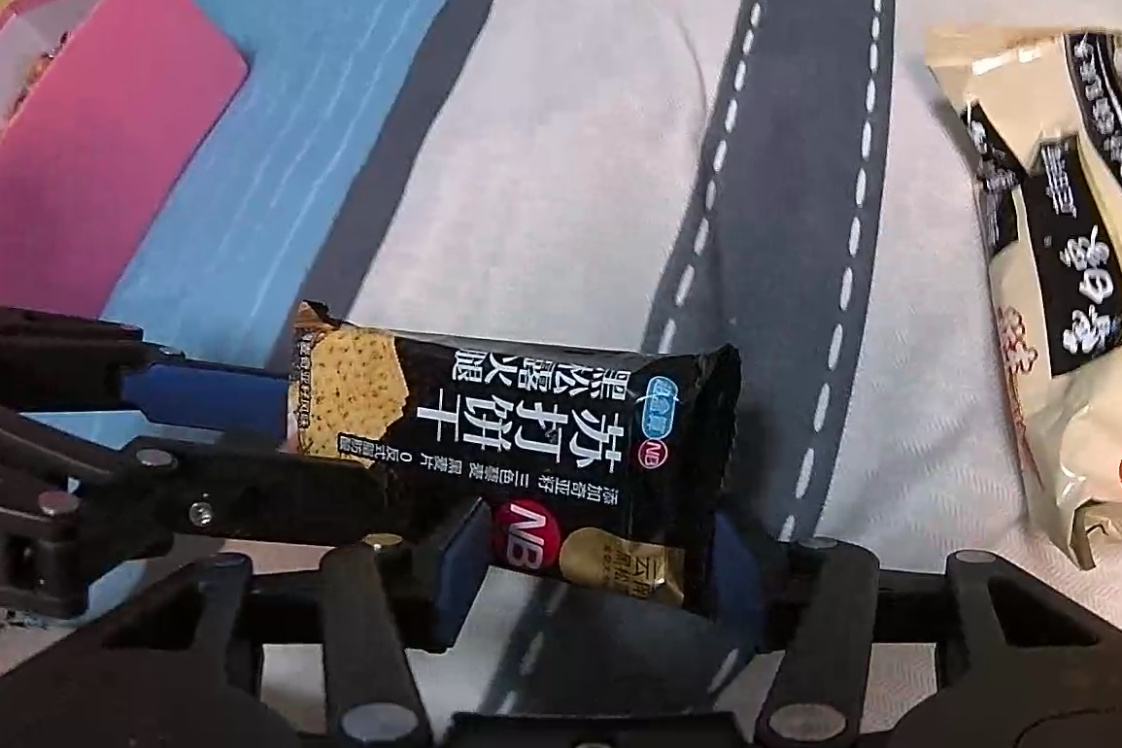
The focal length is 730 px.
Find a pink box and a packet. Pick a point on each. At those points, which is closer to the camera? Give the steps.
Pink box: pixel (45, 226), depth ~ 28.7 cm
Packet: pixel (595, 459), depth ~ 14.3 cm
Comparison: 14.3 < 28.7
Closer to the camera: packet
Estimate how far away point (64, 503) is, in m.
0.09
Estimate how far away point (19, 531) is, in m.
0.08
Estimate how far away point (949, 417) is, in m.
0.17
